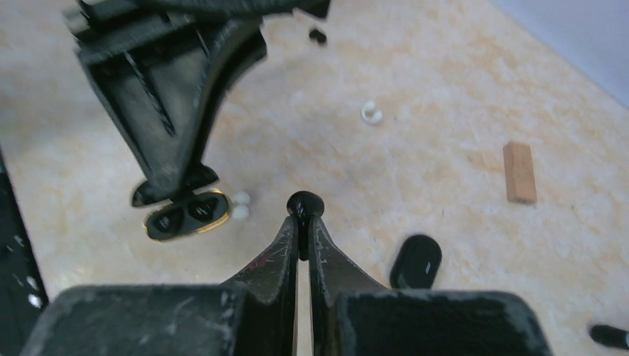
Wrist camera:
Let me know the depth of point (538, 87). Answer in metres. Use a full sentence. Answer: Looking through the camera, point (538, 87) is about 0.451 metres away.
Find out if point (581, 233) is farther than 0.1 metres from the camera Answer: Yes
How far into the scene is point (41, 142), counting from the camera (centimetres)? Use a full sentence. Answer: The camera sees point (41, 142) at a depth of 34.2 centimetres.
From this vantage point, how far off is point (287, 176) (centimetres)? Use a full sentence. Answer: Along the camera's viewing axis, point (287, 176) is 35.0 centimetres out.
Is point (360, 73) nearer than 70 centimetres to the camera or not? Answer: Yes
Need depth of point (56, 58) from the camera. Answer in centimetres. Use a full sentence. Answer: Relative to the camera, point (56, 58) sits at a depth of 39.5 centimetres.
